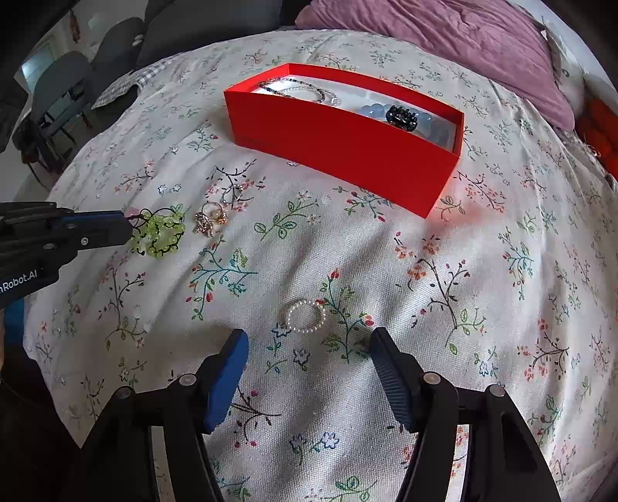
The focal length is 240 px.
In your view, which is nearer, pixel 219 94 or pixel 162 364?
pixel 162 364

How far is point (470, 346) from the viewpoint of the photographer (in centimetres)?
10.8

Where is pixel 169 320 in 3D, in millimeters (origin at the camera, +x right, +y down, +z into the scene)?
(-83, 29, 120)

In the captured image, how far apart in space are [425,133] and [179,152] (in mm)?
214

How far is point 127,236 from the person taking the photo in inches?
4.94

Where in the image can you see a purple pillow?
(464, 39)

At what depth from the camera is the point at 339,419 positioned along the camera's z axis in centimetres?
9.5

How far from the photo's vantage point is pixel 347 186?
0.525 feet

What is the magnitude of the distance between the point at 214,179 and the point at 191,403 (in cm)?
16.2

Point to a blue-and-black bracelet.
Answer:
[402, 116]

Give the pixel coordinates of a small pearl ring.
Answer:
(305, 315)

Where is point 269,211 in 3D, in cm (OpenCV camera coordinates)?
(-2.7, -4.0, 15.5)

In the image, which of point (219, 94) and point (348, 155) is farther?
point (219, 94)

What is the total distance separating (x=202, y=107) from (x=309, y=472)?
0.357 metres

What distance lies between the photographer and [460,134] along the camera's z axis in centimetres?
11.5

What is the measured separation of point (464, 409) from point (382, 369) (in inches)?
1.63

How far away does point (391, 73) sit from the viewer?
0.787 ft

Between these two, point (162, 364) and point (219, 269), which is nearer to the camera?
point (162, 364)

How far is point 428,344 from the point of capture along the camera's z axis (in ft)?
0.363

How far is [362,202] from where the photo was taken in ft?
0.500
